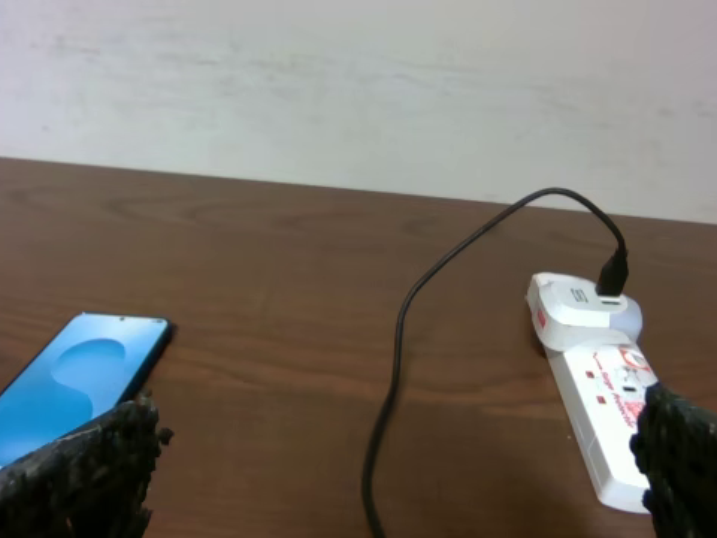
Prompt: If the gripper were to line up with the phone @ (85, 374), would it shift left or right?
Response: left

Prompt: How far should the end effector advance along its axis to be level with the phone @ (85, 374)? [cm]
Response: 17.8

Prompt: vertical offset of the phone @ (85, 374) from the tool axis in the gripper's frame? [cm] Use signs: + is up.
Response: -11.9

